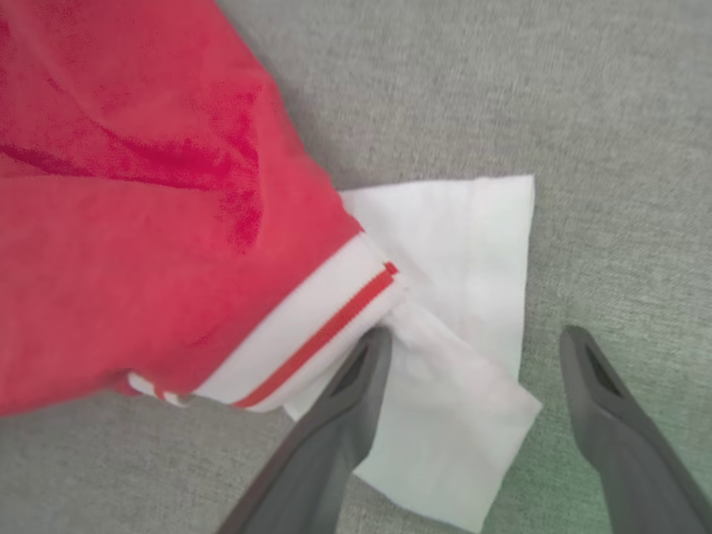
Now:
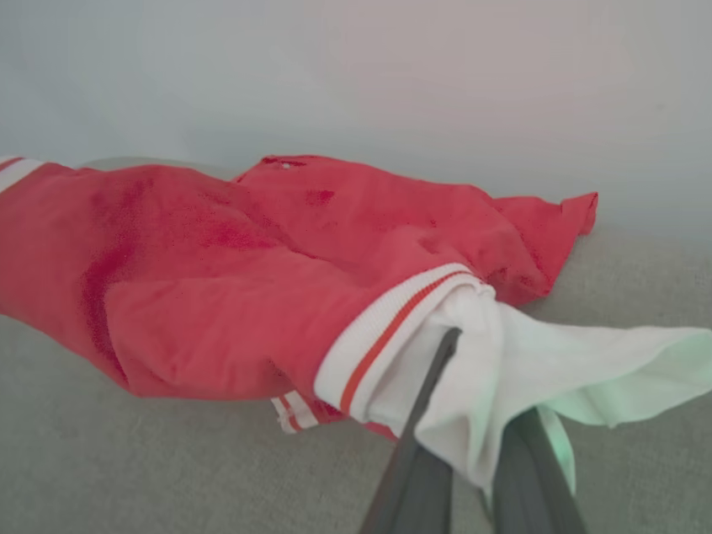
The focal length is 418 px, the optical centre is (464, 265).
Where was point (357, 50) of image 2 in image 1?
out of view
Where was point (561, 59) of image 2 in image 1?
out of view
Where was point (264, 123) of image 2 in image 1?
out of view
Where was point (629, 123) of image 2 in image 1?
out of view
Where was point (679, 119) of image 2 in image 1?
out of view
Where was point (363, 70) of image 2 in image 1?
out of view
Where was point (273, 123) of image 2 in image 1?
out of view
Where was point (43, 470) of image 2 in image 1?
out of view
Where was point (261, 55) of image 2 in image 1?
out of view
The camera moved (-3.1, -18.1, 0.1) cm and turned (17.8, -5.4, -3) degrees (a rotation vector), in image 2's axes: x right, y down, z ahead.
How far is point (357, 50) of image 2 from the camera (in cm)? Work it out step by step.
Match in image 1: out of view, so can't triangulate
Depth ≈ 35.6 cm
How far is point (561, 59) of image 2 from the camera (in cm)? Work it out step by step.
Match in image 1: out of view, so can't triangulate
Depth ≈ 31.3 cm
